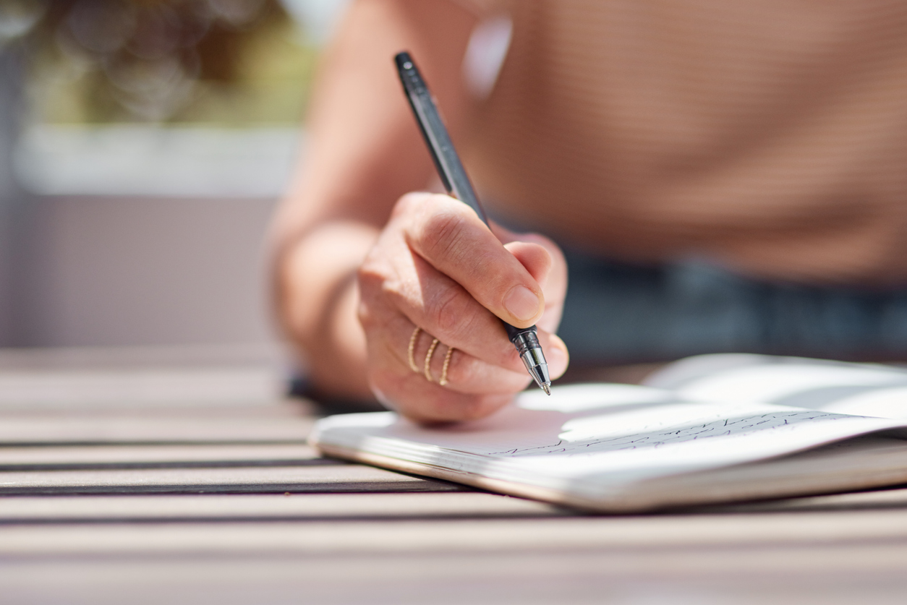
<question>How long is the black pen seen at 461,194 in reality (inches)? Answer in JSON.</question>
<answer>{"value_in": 5.4}</answer>
